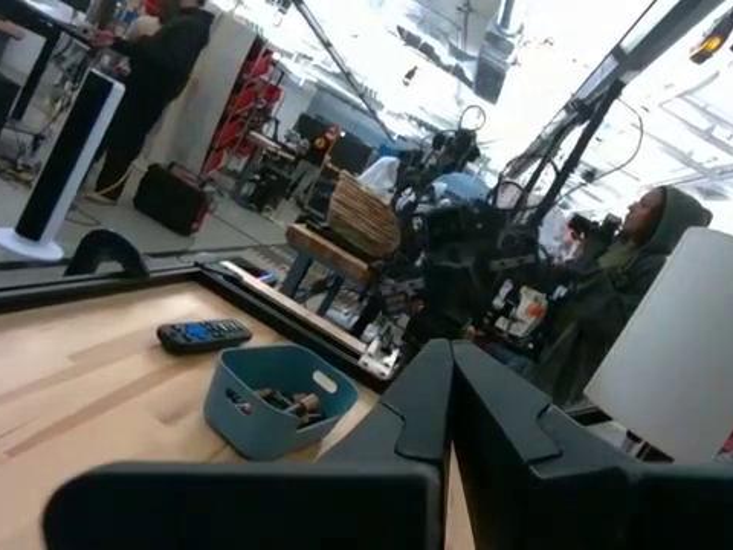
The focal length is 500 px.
Where in the image can you see the teal bin? Not visible? Then just say "unknown".
248,431
Now find how far the spot at pixel 463,26 is from the spot at pixel 501,443. Round it. Tell me briefly.
~505 centimeters
